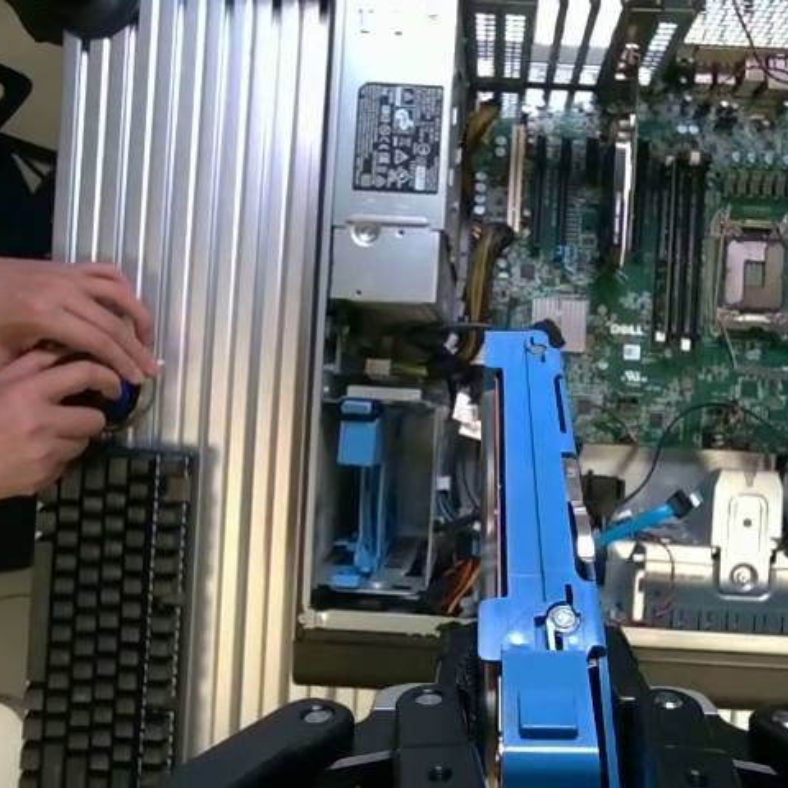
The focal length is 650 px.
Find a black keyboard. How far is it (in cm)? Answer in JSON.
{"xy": [114, 517], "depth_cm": 51.4}
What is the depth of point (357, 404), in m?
0.384
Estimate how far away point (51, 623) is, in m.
0.519
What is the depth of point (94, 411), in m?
0.496
